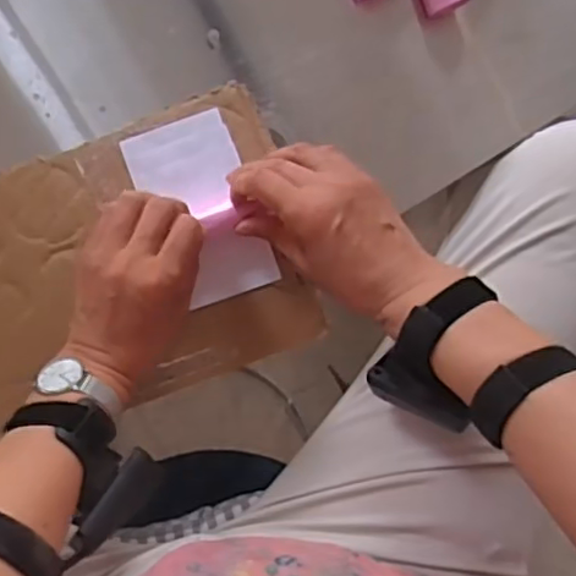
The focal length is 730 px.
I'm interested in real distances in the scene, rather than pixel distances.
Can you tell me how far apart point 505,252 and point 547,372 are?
0.511ft

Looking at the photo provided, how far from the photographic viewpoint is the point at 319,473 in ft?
1.827

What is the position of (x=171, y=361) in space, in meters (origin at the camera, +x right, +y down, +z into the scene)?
(-0.092, 0.058, 0.562)

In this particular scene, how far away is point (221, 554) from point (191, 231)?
0.202m

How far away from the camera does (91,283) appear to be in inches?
18.82

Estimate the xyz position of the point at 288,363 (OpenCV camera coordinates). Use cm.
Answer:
(-0.3, 11.5, 111.1)

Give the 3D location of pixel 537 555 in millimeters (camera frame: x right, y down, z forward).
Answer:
(180, 197, 561)

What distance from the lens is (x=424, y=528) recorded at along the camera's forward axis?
521mm

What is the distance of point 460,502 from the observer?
20.51 inches

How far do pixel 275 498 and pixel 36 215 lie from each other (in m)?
0.289

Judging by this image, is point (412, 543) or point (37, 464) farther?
point (412, 543)

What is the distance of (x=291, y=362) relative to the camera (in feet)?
3.643

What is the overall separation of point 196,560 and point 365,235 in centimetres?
22.5

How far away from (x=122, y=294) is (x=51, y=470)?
118 millimetres

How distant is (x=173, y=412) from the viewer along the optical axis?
3.541ft

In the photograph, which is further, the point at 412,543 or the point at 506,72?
the point at 506,72

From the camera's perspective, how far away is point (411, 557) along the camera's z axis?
1.695 feet

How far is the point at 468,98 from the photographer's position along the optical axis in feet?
2.002

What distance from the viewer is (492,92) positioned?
61.0 centimetres

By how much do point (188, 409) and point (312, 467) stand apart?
54.0cm

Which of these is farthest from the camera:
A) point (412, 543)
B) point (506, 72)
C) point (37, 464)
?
point (506, 72)

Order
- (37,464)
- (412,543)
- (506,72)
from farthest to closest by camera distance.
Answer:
(506,72) > (412,543) > (37,464)
